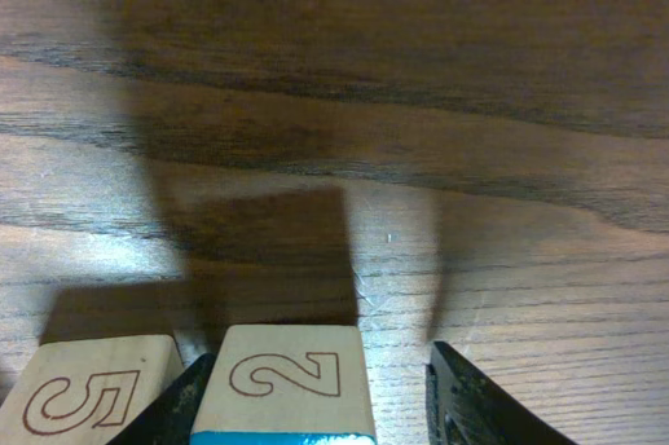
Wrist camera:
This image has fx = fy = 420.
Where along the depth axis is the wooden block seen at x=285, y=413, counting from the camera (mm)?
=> 71 mm
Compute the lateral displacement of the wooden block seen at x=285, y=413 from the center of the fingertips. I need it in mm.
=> left 5 mm
